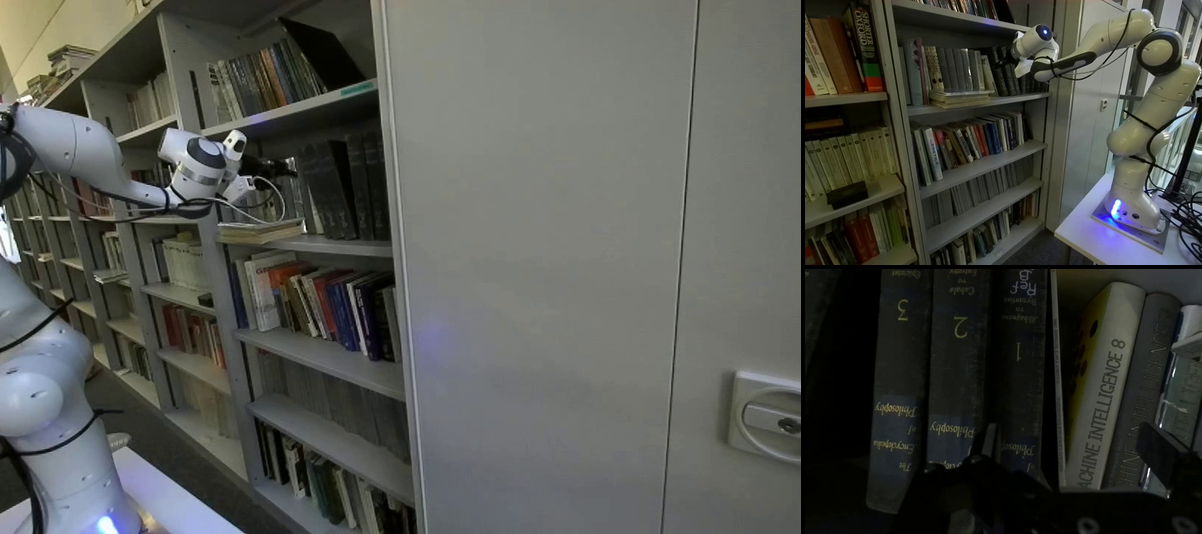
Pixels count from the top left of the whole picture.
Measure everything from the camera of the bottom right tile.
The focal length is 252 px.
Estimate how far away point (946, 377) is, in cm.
18.9
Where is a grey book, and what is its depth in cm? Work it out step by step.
Pixel: (1143, 380)
Endpoints: (1124, 388), (1160, 396)
Apparent span = √((1160 - 1124)² + (396 - 388)²) = 37 px
Real span ≈ 3.7 cm
Distance = focal length × real span / apparent span = 252 × 3.7 / 37 = 25.2 cm
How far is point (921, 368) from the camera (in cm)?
19.0
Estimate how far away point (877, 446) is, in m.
0.189
